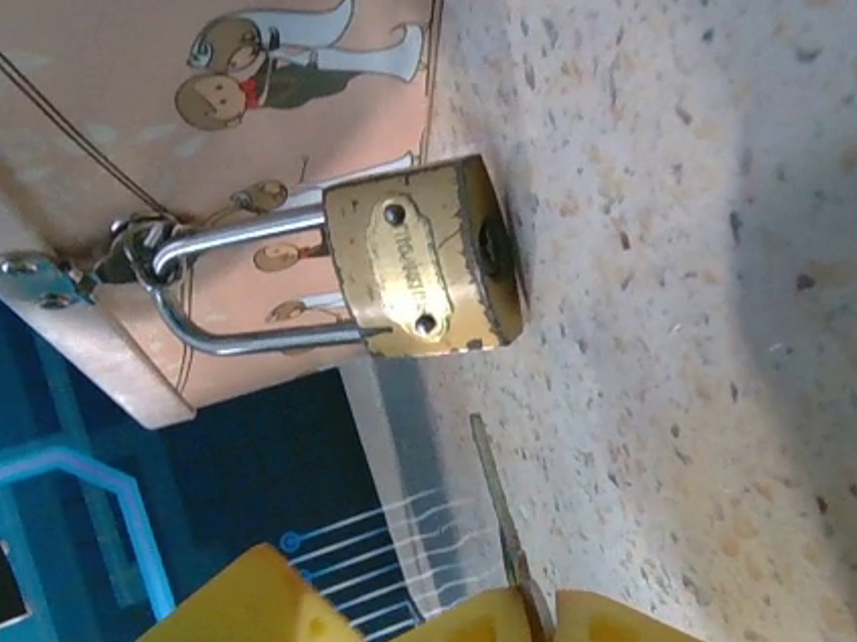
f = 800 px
**Sharing only one half of the picture, left or right, which half would mostly show the clasp at (96, 270)?**
left

**Turning the picture 90 degrees clockwise into portrait, which half would hold the clasp at (96, 270), the top or bottom?**
top

